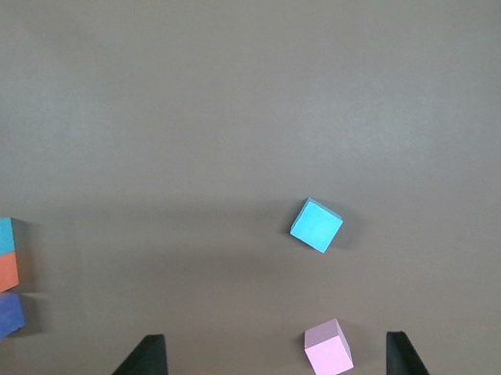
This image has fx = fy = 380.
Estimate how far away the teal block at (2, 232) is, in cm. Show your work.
True span ≈ 5.9 cm
Opposite edges: (2, 218), (2, 254)
Span in pixels = 254 − 218 = 36 px
Distance = focal length × true span / span in pixels = 380 × 5.9 / 36 = 62.3 cm
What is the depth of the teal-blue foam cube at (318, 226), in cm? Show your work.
True span ≈ 6.3 cm
Opposite edges: (298, 214), (333, 236)
Span in pixels = √((333 − 298)² + (236 − 214)²) = 41 px
Distance = focal length × true span / span in pixels = 380 × 6.3 / 41 = 58.4 cm
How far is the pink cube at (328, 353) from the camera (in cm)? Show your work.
True span ≈ 8.2 cm
Opposite edges: (317, 325), (337, 373)
Span in pixels = √((337 − 317)² + (373 − 325)²) = 52 px
Distance = focal length × true span / span in pixels = 380 × 8.2 / 52 = 59.9 cm
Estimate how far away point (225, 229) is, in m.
0.629
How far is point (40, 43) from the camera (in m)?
0.598
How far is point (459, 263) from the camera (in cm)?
63.4
